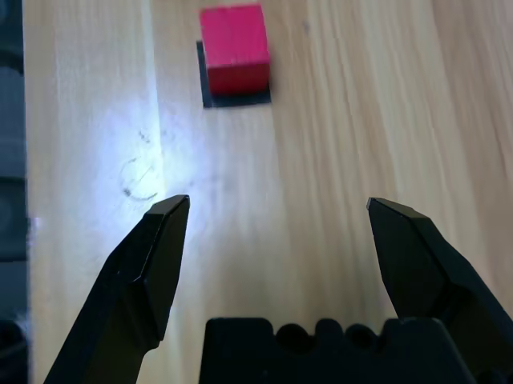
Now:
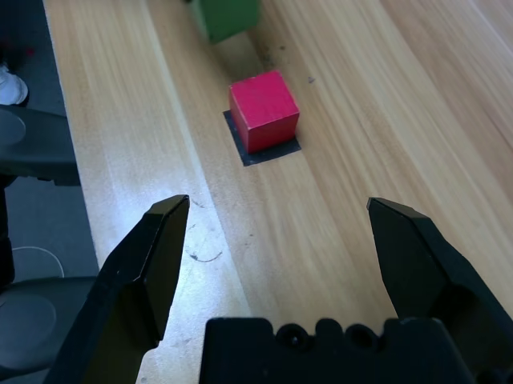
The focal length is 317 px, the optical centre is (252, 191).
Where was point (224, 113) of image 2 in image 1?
[197, 42]
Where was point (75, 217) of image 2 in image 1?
hidden
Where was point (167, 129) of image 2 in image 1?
[131, 48]
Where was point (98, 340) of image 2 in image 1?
on the gripper
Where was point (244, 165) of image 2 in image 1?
[204, 106]
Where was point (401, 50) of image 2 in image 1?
[423, 12]
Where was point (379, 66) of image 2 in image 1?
[390, 27]
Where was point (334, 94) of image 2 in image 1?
[328, 48]
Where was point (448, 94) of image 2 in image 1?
[457, 78]
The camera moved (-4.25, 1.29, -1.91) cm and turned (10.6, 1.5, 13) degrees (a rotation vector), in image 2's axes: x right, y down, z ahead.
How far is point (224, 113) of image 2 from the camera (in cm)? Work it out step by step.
In image 1: (197, 42)
Lens distortion: small
Corrected for the turn = (197, 42) rotated by (-10.6, -1.5, -13) degrees = (168, 123)
Shift in x = 168 - 224 = -56 px
Pixels from centre = 168 - 252 = -84 px
Depth = (focal length * move right - pixels from centre * move ahead) / shift = (317 * (-4.25) - (-84) * (-1.91)) / (-56) = (-1347.25 - 160.44) / (-56) = -1507.69 / (-56) = 26.9 cm
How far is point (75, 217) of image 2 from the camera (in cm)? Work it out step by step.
In image 1: hidden, so can't triangulate
Depth: about 94.6 cm
